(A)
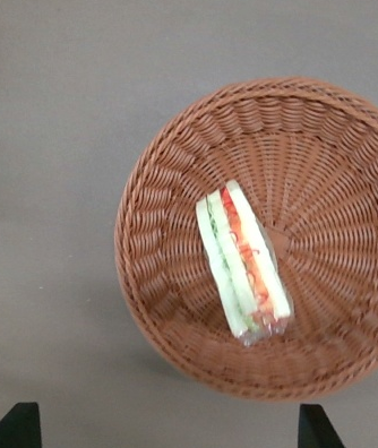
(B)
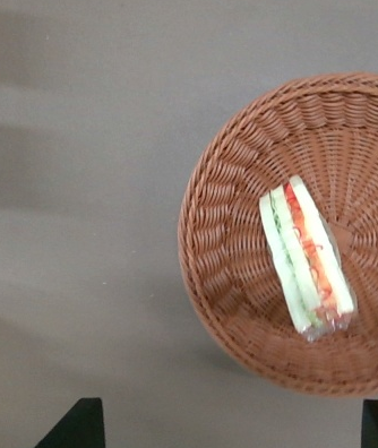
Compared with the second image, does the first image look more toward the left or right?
right
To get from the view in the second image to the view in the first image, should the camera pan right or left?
right
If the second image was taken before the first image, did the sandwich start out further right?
yes
